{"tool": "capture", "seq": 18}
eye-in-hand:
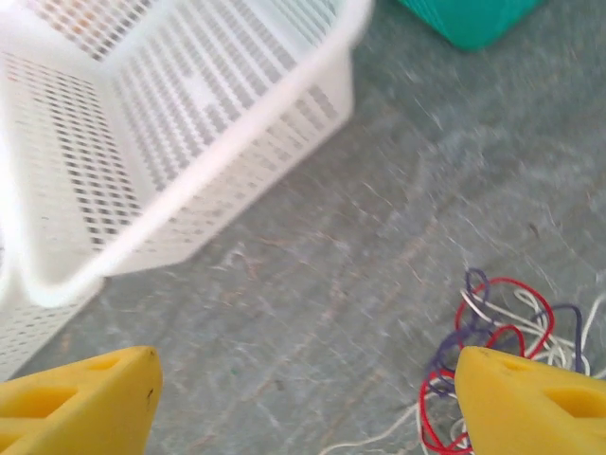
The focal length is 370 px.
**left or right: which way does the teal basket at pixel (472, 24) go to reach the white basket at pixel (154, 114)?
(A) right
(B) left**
(B) left

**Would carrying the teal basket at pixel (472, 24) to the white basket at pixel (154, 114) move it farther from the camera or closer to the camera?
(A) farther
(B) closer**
(A) farther

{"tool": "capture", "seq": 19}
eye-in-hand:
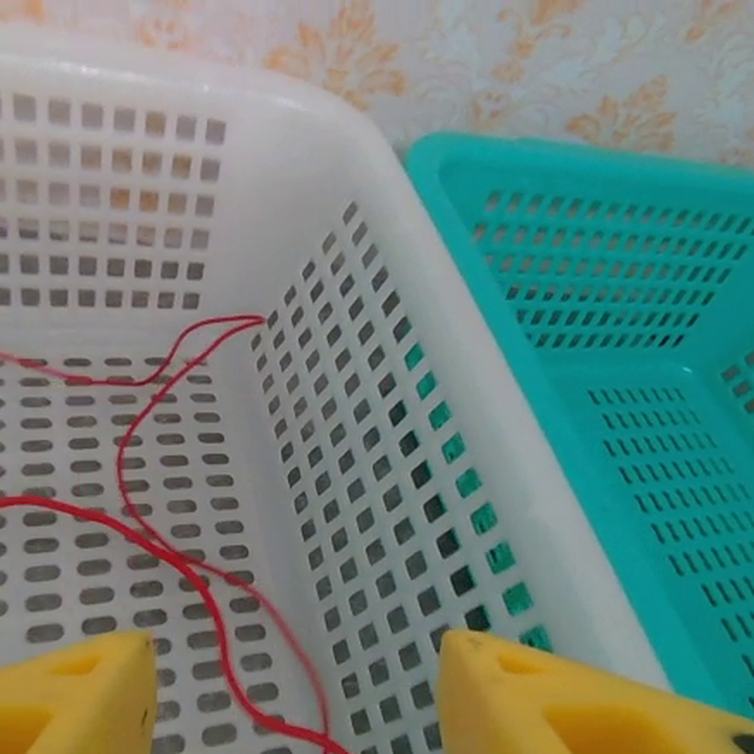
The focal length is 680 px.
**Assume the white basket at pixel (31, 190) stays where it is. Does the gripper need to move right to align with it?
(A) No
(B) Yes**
(A) No

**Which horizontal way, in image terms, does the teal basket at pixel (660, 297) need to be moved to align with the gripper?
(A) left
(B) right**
(A) left

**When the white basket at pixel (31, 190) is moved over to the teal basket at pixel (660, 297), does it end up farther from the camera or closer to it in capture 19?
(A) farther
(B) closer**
(A) farther

